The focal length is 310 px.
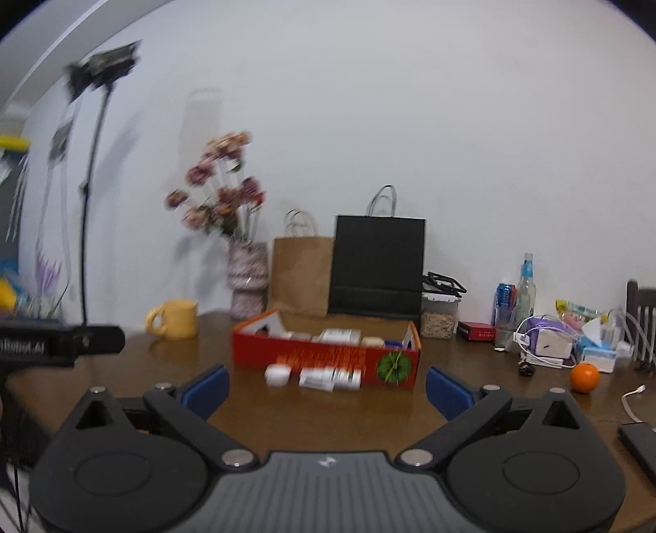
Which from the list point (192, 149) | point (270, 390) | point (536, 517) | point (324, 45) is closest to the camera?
point (536, 517)

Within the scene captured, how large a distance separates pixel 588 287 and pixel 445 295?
570mm

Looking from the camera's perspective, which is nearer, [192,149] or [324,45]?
[324,45]

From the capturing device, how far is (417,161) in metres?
0.864

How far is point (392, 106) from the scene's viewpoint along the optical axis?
857 mm

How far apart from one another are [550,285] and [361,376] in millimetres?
751

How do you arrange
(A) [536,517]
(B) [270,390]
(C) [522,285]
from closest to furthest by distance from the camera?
1. (A) [536,517]
2. (B) [270,390]
3. (C) [522,285]

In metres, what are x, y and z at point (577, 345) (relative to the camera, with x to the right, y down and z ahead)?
(0.602, 0.122, 0.552)

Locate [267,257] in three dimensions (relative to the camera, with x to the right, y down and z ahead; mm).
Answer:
(-203, -127, 999)

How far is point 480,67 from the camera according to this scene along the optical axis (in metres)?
0.756

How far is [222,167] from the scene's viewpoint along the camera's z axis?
1.015 metres

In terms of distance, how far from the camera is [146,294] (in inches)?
46.39

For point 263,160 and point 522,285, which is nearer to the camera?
point 522,285

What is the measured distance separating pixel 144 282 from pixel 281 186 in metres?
0.747

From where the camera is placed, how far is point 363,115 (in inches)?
34.78

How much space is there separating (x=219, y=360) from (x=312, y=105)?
878mm

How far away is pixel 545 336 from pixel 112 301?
1719 millimetres

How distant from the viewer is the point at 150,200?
3.682ft

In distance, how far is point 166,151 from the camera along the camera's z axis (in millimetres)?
1081

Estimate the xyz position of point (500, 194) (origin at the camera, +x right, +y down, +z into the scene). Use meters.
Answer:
(0.539, -0.316, 0.812)

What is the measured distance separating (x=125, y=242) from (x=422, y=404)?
54.64 inches

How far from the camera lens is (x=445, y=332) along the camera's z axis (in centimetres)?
81.1

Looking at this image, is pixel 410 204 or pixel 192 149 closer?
pixel 410 204
